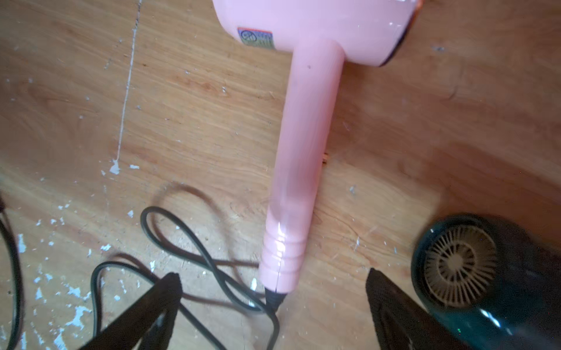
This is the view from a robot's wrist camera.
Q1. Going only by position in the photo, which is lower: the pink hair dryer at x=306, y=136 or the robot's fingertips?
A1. the robot's fingertips

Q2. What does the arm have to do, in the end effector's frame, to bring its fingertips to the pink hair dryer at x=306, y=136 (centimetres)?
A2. right 2.0 cm / up 4.9 cm / forward 6.3 cm

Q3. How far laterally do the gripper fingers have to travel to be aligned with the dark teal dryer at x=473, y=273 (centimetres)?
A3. right 11.5 cm

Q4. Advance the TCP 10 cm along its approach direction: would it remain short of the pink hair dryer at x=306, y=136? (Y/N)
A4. N

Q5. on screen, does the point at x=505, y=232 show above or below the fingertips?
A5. above

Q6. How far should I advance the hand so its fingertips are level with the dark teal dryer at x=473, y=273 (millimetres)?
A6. 16 mm

